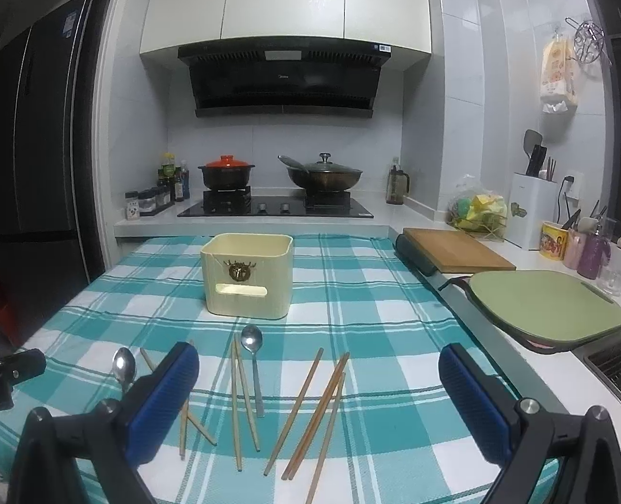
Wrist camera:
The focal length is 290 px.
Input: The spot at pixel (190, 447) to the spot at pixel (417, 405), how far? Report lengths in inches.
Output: 11.2 inches
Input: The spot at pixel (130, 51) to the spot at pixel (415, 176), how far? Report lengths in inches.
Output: 54.6 inches
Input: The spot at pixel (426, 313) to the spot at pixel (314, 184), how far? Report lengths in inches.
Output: 29.2 inches
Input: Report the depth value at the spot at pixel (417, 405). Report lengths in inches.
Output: 12.7 inches
